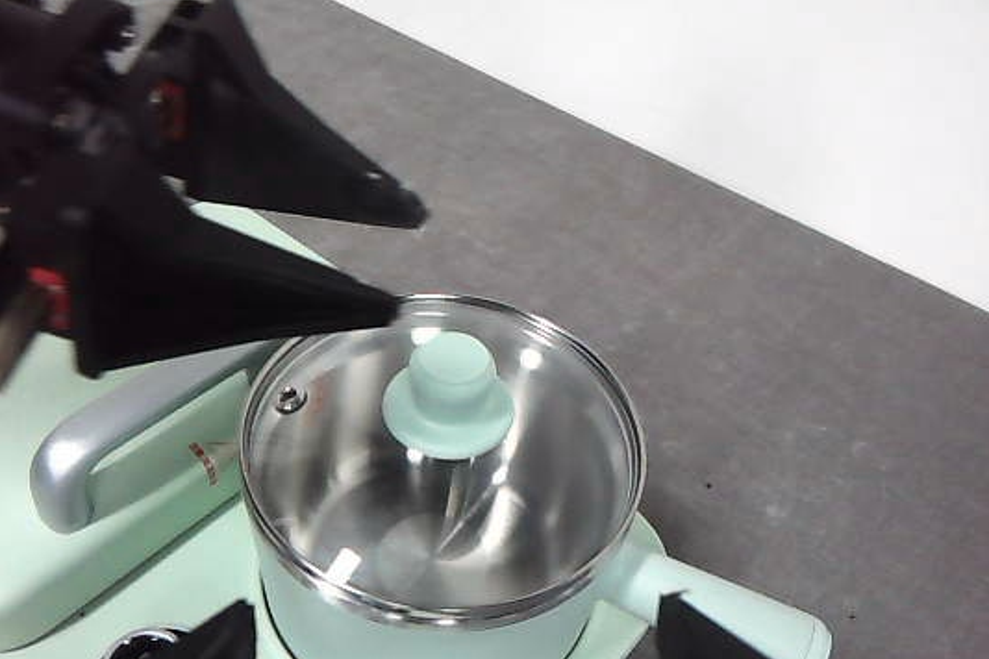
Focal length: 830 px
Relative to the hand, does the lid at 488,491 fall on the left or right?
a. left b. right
b. right
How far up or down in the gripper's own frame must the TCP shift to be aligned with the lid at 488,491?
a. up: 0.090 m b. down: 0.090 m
b. down: 0.090 m
